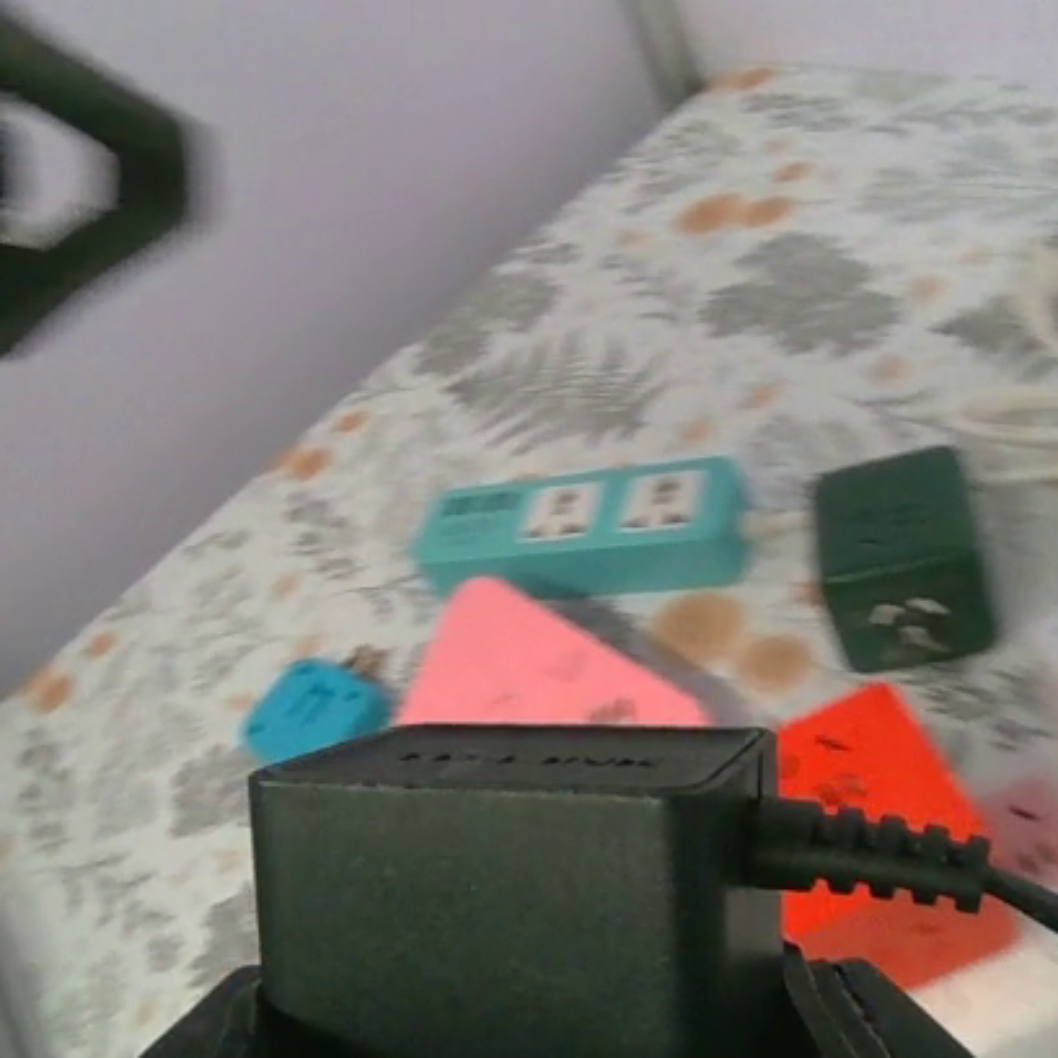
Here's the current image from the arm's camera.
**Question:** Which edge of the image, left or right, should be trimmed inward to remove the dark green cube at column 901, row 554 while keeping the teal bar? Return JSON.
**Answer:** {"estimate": "right"}

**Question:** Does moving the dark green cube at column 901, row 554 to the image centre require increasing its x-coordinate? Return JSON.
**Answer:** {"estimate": "no"}

